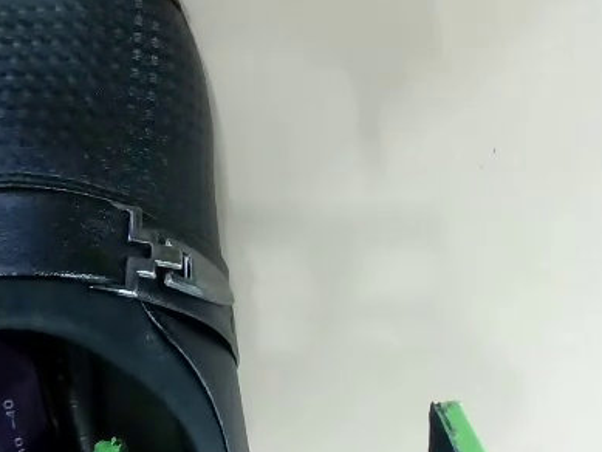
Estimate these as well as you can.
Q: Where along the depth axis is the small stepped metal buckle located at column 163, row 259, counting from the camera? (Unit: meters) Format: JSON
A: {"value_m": 0.129}
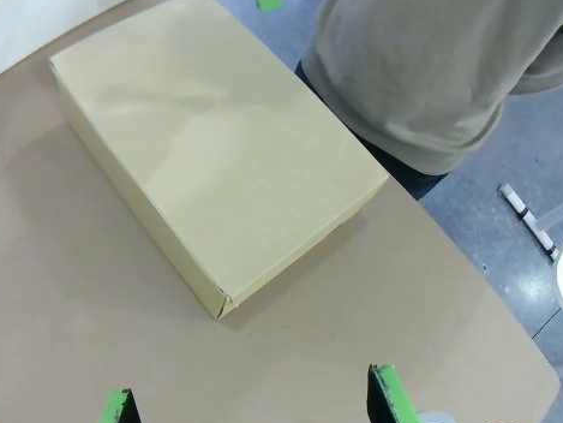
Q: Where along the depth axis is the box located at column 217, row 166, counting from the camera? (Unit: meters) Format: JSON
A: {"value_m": 0.412}
